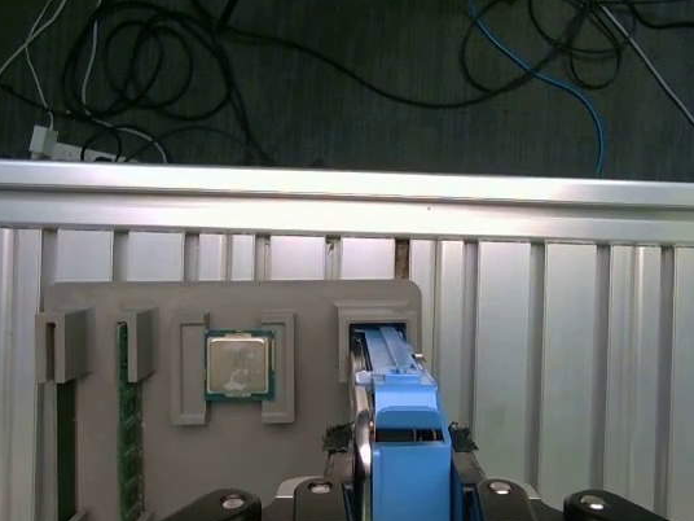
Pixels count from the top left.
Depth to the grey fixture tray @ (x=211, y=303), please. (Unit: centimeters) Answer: Around 28 centimeters.
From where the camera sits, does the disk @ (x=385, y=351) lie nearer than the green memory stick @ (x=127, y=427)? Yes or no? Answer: yes
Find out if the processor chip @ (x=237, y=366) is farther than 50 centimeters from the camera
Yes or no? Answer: no
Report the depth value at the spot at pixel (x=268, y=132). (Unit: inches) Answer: 44 inches from the camera.
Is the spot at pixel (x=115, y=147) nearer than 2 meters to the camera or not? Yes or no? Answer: yes
